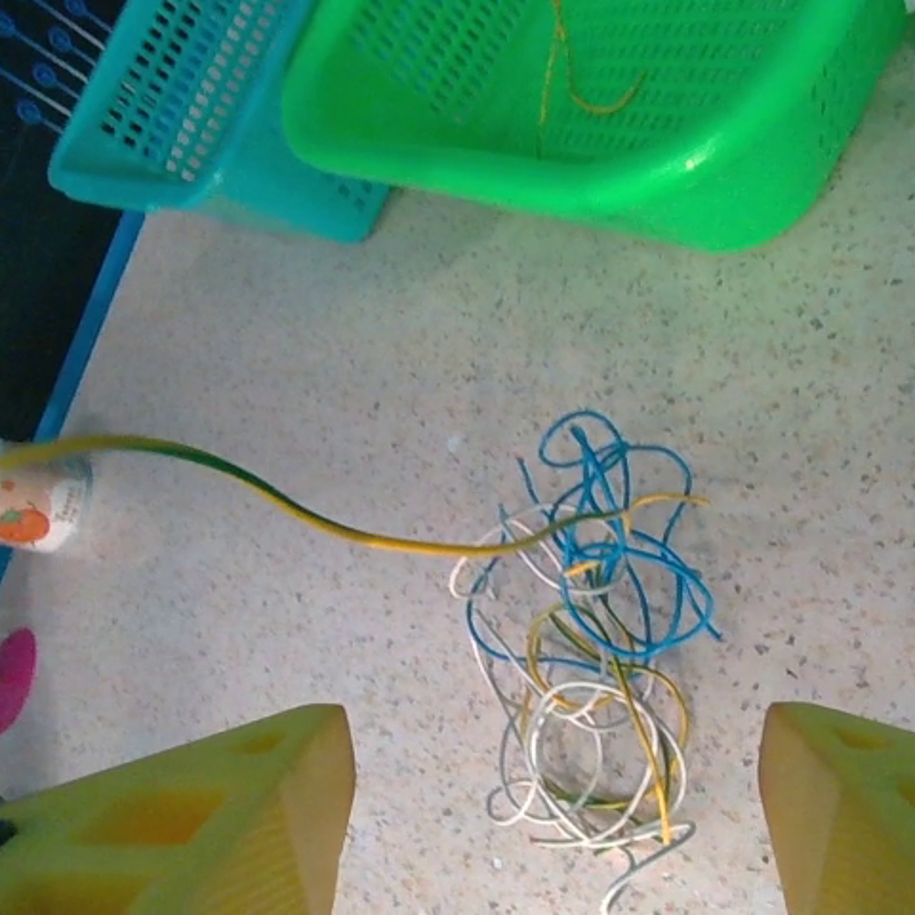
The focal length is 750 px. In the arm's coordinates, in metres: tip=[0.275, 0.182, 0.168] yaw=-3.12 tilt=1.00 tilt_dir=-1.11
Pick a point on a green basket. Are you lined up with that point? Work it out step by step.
Green basket: at (416, 94)
Going straight down, the gripper lands at: (861, 765)
Gap right in the image ≈ -0.144 m
Gap up in the image ≈ 0.311 m
Image right, in the arm's axes = (cos(yaw), sin(yaw)) = (cos(-3.12), sin(-3.12)) = (-1.000, -0.022)
Image up, in the arm's axes = (-sin(yaw), cos(yaw)) = (0.022, -1.000)
Move = gap right * image right + gap up * image up = -0.144 * (-1.000, -0.022) + 0.311 * (0.022, -1.000) = (0.151, -0.308) m
Goal = tip + move = (0.275, 0.182) + (0.151, -0.308) = (0.426, -0.126) m
Distance to move = sqrt(0.151^2 + (-0.308)^2) = 0.343 m
Lined up (within 0.02 m)? 0.343 >= 0.02, so no
